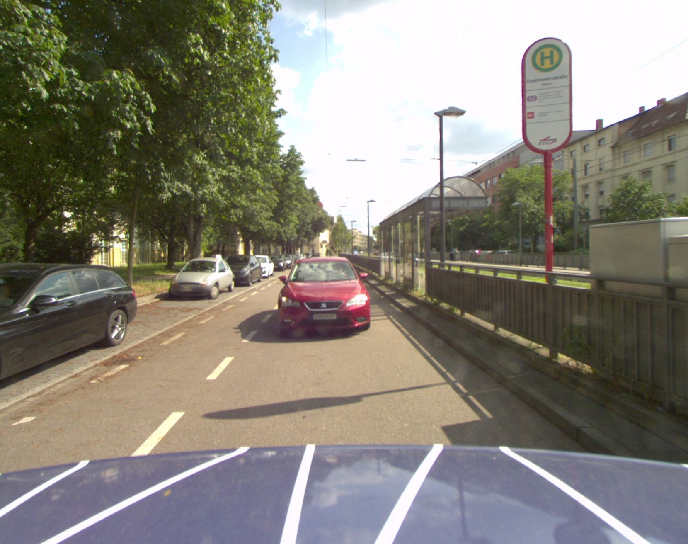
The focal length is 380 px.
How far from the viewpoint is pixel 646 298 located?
126 inches

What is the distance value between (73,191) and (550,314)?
1852cm

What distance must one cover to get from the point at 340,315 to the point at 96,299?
411 cm

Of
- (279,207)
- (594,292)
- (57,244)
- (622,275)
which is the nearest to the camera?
(622,275)

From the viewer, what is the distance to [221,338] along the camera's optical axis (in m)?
7.63

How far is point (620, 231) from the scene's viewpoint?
2795 cm

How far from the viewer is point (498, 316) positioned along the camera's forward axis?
575cm

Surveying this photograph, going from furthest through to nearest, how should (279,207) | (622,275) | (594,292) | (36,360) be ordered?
1. (279,207)
2. (36,360)
3. (594,292)
4. (622,275)

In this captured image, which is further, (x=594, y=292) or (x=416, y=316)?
(x=416, y=316)

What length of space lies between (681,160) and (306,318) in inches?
2195

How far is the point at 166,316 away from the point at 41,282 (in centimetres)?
525

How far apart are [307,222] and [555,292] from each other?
6025 centimetres

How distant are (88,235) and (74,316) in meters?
24.4

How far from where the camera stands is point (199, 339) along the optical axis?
757 centimetres

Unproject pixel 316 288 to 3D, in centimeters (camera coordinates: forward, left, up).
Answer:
(768, 63, -33)

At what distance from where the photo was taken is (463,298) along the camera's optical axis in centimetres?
716

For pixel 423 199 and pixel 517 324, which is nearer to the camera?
pixel 517 324

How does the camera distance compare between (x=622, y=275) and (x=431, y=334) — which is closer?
(x=622, y=275)

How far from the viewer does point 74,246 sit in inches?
1052

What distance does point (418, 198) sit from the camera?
1233cm

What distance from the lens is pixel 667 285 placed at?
3000mm

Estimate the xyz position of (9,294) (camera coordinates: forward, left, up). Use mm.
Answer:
(5223, 5040, -342)

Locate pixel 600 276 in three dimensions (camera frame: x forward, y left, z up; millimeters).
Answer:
(3667, -2295, -36)
